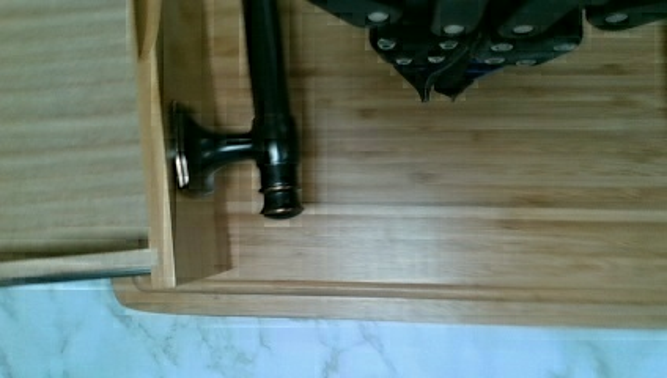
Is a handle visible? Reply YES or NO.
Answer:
YES
